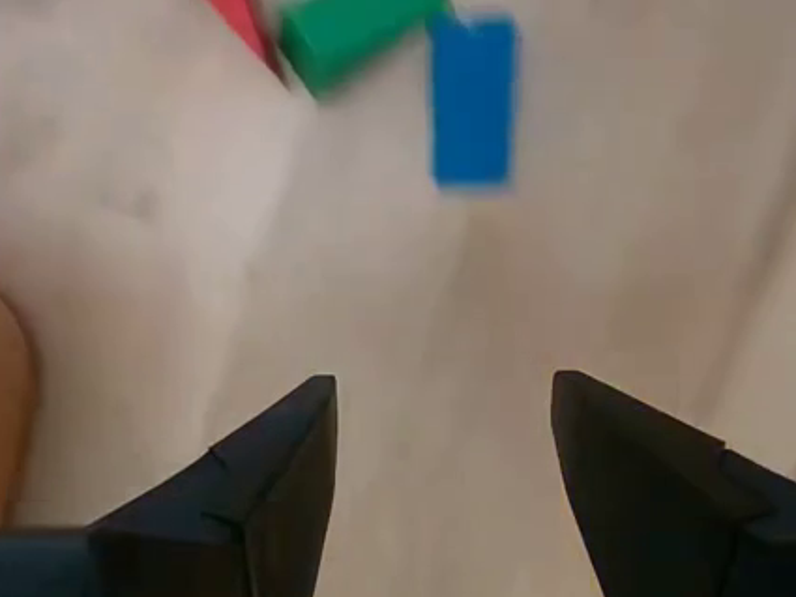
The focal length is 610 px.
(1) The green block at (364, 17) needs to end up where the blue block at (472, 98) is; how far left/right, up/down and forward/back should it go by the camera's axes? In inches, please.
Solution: 1.6 in right; 1.1 in down; 0.2 in forward
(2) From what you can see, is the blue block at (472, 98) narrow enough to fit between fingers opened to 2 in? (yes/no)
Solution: yes
